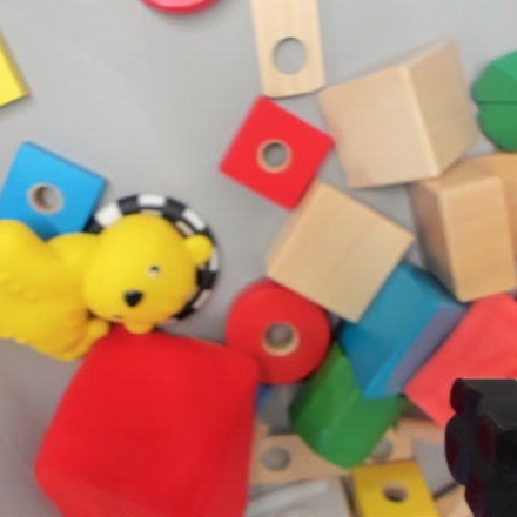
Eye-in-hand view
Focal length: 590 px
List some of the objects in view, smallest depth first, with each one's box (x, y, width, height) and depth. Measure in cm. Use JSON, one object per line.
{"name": "blue square block", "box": [340, 263, 125, 135], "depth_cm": 21.6}
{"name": "natural wooden block", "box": [318, 42, 161, 146], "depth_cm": 22.1}
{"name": "red wooden block", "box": [35, 328, 223, 189], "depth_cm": 22.1}
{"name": "natural wooden block", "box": [266, 183, 148, 139], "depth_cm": 24.1}
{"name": "green wooden block", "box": [290, 344, 117, 125], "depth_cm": 24.6}
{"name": "red wooden block", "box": [220, 98, 113, 110], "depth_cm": 24.7}
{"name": "black white striped ring", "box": [87, 194, 133, 131], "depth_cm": 24.7}
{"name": "yellow square block", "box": [354, 461, 84, 56], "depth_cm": 27.3}

